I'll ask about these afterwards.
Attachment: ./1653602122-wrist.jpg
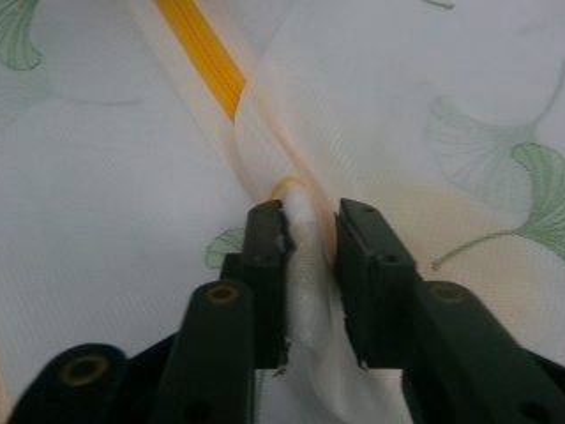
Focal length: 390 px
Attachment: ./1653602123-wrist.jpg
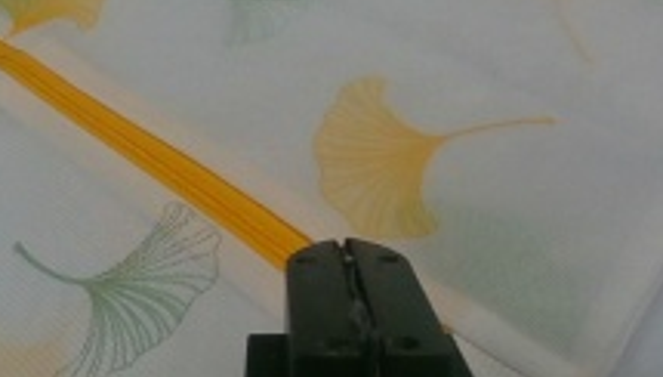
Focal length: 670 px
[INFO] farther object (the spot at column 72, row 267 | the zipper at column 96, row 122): The zipper at column 96, row 122
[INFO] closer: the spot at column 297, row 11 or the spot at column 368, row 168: The spot at column 368, row 168
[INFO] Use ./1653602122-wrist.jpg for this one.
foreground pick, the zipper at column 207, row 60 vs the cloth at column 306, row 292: The cloth
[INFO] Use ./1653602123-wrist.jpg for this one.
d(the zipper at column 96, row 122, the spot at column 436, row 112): 10 cm
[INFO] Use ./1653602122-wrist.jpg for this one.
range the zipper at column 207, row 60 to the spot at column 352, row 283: 9 cm
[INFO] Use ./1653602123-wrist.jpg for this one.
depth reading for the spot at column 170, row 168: 19 cm
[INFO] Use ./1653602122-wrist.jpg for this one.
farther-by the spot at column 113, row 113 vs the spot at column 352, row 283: 4 cm
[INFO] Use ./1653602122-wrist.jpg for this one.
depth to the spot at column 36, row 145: 12 cm
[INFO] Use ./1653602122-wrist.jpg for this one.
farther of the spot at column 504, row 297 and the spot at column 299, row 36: The spot at column 299, row 36
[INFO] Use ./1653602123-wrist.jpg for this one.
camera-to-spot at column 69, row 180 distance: 19 cm
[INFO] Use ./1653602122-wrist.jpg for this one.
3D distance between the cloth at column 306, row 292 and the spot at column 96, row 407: 5 cm
